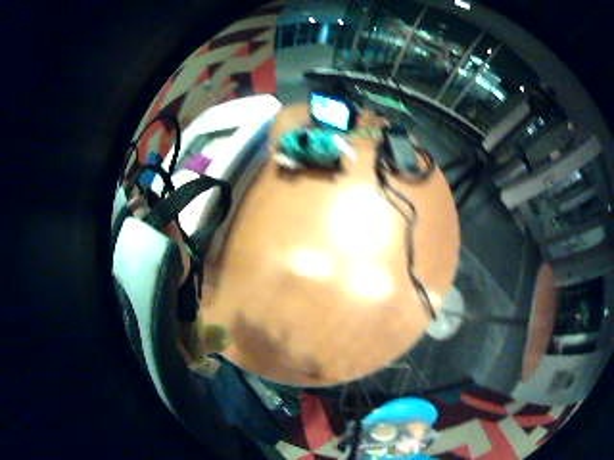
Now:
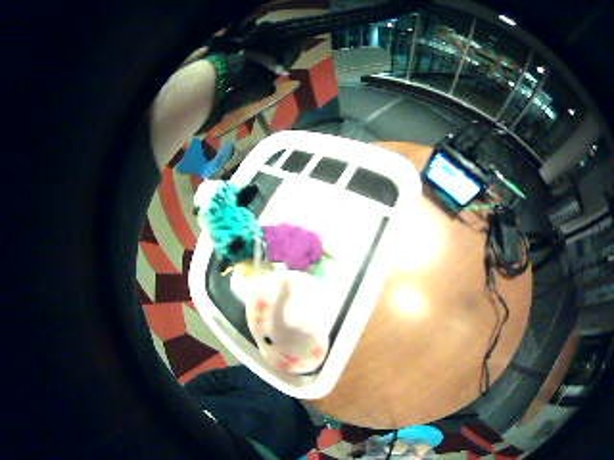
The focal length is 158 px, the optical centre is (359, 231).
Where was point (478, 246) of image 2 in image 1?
[368, 160]
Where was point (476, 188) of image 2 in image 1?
[347, 109]
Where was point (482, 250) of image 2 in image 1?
[372, 161]
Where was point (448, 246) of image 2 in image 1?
hidden
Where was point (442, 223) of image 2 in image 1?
hidden
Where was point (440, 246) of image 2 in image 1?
hidden
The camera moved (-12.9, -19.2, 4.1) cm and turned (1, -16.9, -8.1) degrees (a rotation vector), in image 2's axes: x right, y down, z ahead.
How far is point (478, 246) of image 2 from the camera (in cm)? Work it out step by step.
Same point in image 1: (368, 160)
Lens distortion: too large to triangulate
Estimated depth: about 29.4 cm
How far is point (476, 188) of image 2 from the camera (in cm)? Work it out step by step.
Same point in image 1: (347, 109)
Lens distortion: too large to triangulate
Estimated depth: about 24.1 cm
